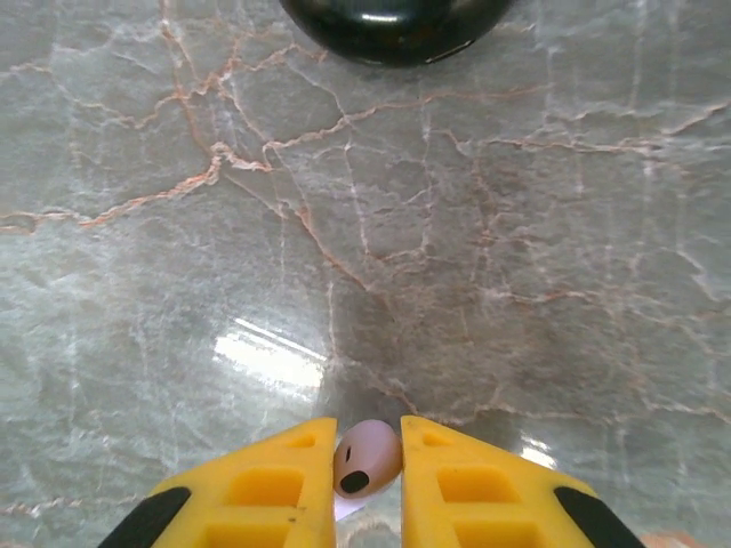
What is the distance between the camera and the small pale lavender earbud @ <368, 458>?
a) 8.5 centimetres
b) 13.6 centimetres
a)
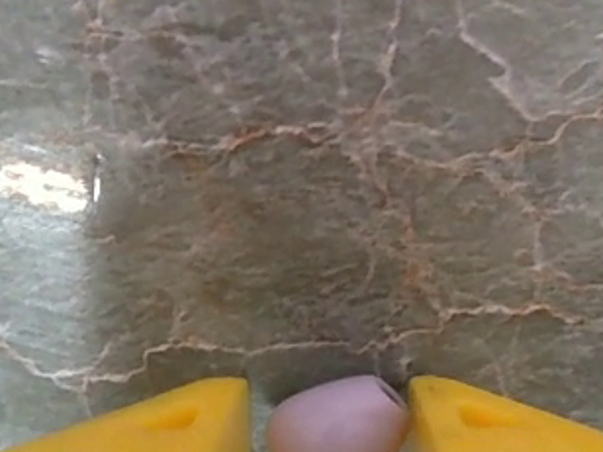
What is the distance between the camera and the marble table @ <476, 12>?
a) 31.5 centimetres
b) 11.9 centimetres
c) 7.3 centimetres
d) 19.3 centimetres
c)
